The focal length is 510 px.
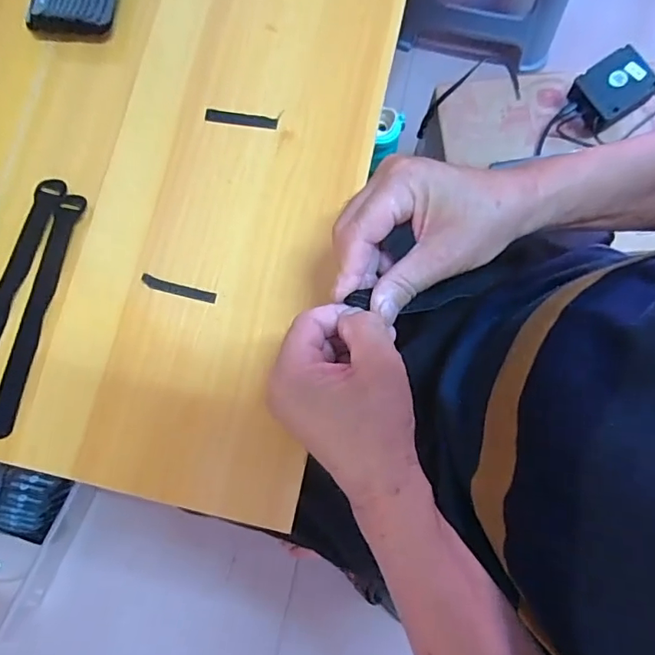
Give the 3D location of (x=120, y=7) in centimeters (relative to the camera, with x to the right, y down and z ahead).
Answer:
(-18.9, -28.7, 45.8)

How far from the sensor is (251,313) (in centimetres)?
39.4

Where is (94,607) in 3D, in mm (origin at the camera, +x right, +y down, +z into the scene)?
(-371, 443, 763)

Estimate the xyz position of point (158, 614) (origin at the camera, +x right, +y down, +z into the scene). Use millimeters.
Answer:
(-270, 455, 769)

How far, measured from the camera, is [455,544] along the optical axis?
0.953 feet

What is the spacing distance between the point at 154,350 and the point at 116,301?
50 millimetres

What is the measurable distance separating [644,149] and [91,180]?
1.309 ft

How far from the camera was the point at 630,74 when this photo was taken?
0.69 meters

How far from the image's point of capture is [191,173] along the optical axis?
1.372 feet

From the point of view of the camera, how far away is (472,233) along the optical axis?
0.30 metres

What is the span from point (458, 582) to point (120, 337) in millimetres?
289

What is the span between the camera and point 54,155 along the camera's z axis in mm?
418

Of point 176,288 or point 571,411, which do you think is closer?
point 571,411

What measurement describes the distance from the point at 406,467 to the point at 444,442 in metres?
0.15

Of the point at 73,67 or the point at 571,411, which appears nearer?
the point at 571,411

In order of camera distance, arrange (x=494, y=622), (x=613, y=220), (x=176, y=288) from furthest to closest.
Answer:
(x=176, y=288) > (x=613, y=220) > (x=494, y=622)

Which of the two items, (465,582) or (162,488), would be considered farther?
(162,488)

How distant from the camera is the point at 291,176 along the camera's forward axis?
41.8 centimetres

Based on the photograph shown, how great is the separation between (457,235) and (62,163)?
328mm

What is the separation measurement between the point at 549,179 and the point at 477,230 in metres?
0.06

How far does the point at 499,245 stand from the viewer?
0.32 metres

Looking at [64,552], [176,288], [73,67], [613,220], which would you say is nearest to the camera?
[613,220]

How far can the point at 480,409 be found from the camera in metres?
0.42
